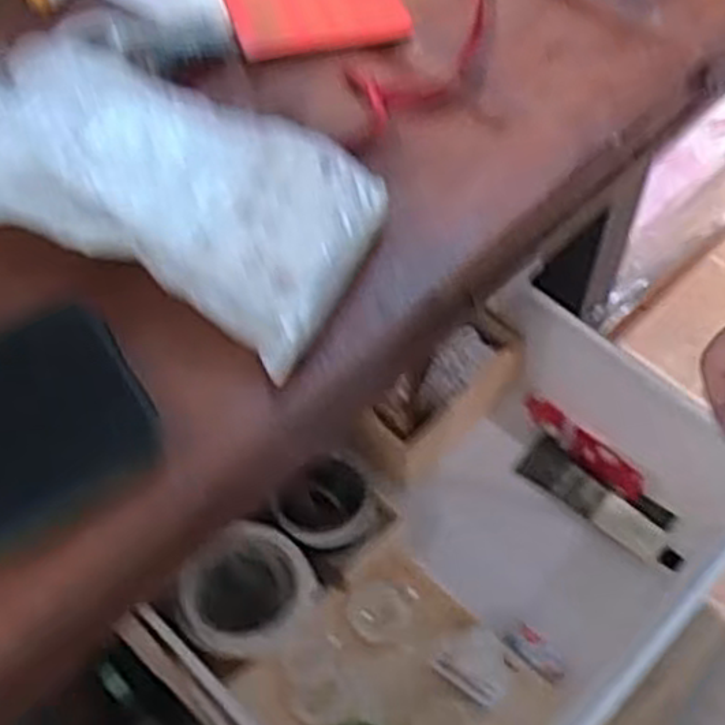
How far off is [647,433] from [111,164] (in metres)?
0.623

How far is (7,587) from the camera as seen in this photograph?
33.4 centimetres

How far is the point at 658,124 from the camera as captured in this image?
45.0 cm

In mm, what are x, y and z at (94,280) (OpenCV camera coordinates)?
(-103, -31, 386)

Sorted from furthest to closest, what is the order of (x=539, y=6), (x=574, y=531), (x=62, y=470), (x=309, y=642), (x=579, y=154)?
(x=574, y=531)
(x=309, y=642)
(x=539, y=6)
(x=579, y=154)
(x=62, y=470)

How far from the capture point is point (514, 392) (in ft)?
3.065

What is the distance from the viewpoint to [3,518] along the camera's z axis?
13.31 inches

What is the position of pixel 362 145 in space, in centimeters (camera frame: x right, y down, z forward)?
(0.0, -9.4, 43.4)

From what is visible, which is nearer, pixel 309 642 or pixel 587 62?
pixel 587 62

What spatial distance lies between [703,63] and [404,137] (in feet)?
0.473

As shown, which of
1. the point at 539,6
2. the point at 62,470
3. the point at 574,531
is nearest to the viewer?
the point at 62,470

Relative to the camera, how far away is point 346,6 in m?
0.470

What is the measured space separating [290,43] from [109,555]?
24.3 centimetres

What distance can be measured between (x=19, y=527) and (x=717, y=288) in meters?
1.212

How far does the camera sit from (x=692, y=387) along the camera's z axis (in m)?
1.362

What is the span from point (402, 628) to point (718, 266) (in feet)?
2.630

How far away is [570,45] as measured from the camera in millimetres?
463

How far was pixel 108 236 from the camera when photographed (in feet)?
1.211

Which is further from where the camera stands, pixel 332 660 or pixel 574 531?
pixel 574 531

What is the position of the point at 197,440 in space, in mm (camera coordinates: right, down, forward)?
(-59, 28, 364)

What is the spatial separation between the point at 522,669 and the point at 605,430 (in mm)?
214

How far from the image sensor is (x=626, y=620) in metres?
0.851
